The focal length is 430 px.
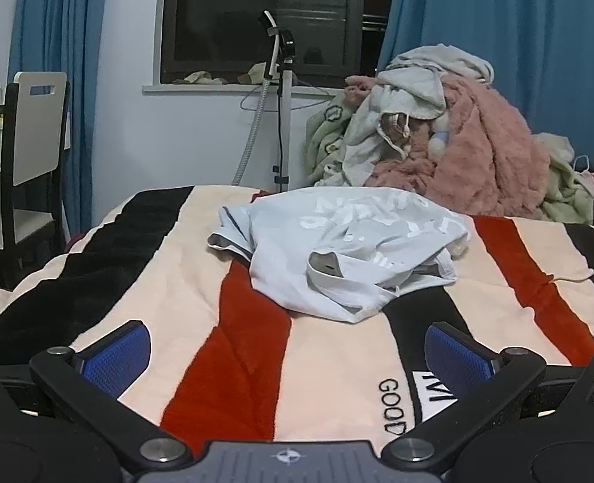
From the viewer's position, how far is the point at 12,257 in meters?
1.137

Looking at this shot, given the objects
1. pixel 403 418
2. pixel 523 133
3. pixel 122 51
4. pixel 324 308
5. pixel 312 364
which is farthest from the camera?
pixel 122 51

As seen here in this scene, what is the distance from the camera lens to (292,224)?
581 mm

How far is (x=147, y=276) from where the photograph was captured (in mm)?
481

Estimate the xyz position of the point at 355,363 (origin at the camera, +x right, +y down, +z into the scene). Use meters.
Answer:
(0.055, 0.114, 0.385)

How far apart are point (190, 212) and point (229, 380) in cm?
39.0

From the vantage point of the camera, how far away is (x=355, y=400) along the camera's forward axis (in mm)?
335

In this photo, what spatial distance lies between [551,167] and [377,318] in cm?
126.2

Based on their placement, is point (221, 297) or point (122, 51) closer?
point (221, 297)

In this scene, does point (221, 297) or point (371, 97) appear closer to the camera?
point (221, 297)

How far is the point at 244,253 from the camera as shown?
0.539 meters

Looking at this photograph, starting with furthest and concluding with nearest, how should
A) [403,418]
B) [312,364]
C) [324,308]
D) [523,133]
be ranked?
1. [523,133]
2. [324,308]
3. [312,364]
4. [403,418]

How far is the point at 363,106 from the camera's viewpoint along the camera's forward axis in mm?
1407

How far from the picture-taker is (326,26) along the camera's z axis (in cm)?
177.2

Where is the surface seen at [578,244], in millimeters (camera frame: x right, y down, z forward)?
(542, 11, 692)

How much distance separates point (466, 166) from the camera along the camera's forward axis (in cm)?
120.1

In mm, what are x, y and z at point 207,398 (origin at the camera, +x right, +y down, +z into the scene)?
(-72, 126, 322)

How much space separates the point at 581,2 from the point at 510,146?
3.680ft

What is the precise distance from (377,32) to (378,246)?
1590 millimetres

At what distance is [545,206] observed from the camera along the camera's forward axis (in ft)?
4.341

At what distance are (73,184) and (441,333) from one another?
1.986m

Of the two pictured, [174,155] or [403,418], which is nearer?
[403,418]

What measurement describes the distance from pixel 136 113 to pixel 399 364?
178.1 centimetres
